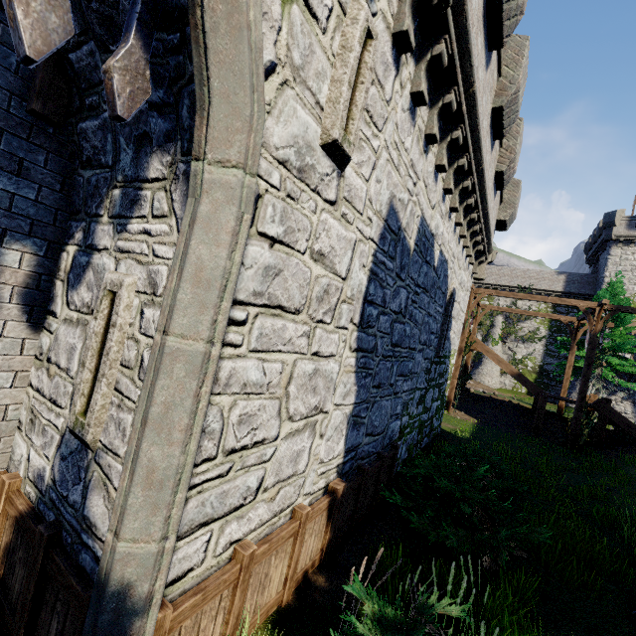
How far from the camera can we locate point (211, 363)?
2.21 meters

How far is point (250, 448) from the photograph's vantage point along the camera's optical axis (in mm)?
3104

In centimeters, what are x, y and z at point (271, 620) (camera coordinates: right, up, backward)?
(-53, -347, -365)

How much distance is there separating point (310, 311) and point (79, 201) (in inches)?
111

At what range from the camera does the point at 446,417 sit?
17.8m

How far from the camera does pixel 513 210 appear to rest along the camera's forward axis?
1375cm

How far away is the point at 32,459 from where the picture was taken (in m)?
3.29

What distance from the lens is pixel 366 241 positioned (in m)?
4.43

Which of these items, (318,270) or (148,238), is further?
(318,270)

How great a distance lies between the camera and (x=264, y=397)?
3143 mm

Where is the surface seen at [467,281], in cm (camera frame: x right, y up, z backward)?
(624, 151, -1327)

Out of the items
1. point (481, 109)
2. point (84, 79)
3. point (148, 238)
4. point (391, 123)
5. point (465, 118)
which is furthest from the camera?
point (481, 109)

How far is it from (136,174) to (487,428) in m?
19.6

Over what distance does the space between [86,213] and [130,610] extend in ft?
11.6

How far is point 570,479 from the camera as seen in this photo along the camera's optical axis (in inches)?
450

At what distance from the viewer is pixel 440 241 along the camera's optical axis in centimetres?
816

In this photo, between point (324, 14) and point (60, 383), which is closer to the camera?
point (324, 14)

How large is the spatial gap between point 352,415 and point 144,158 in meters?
4.41

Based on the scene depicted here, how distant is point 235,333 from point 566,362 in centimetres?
2601

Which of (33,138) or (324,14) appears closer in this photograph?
(324,14)

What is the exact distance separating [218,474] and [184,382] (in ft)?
3.86

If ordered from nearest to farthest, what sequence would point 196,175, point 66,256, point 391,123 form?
point 196,175 < point 66,256 < point 391,123

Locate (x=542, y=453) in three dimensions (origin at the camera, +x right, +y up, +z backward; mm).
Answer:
(10257, -6208, -14555)
